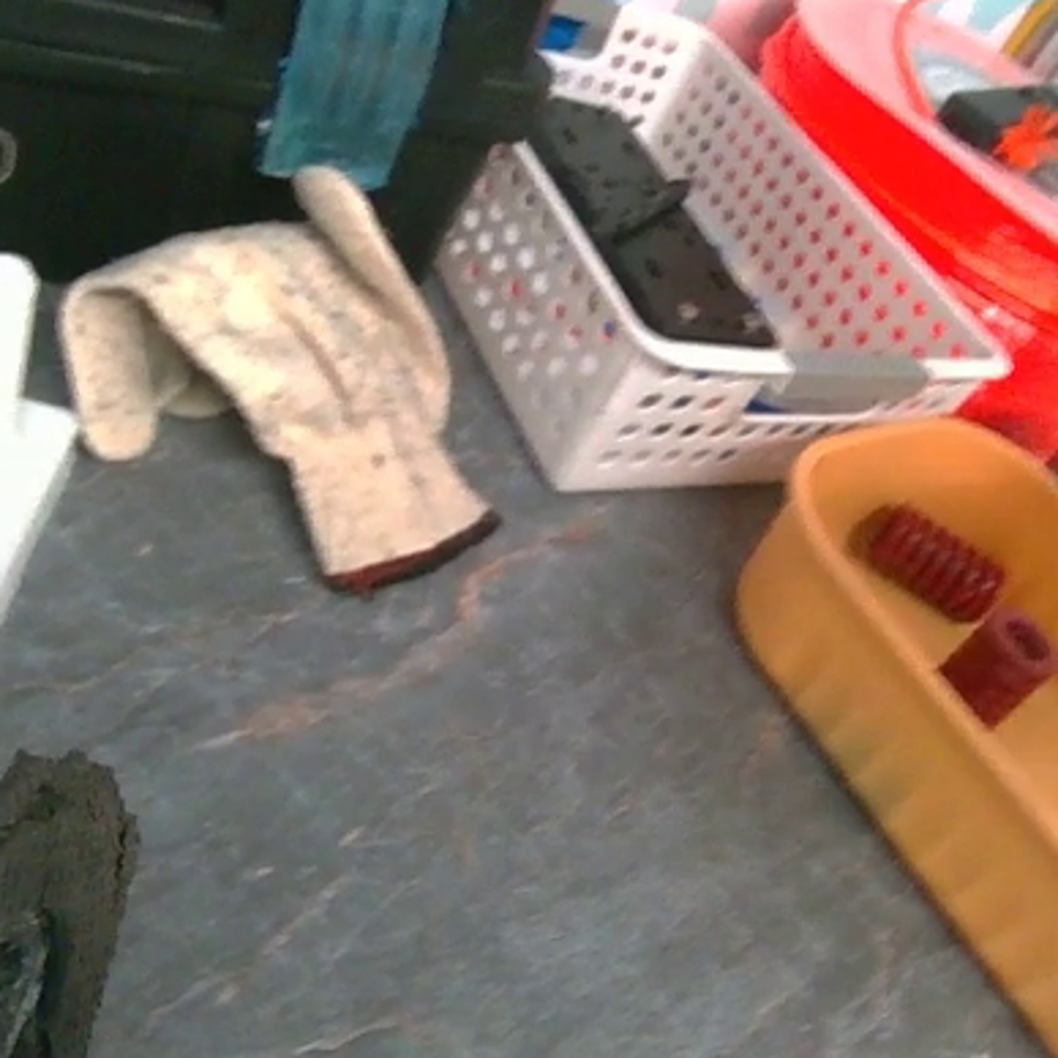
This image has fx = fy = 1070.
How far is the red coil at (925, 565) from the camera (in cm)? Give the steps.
Actual span ≈ 2.9 cm
Opposite edges: (909, 590), (947, 533)
Span in the image = sqrt((947 - 909)^2 + (590 - 533)^2) = 69 px
Depth = focal length * actual span / span in the image = 1070 * 2.9 / 69 = 45.0 cm
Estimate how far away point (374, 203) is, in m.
0.386
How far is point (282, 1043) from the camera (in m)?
0.237
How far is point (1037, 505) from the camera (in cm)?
44.7
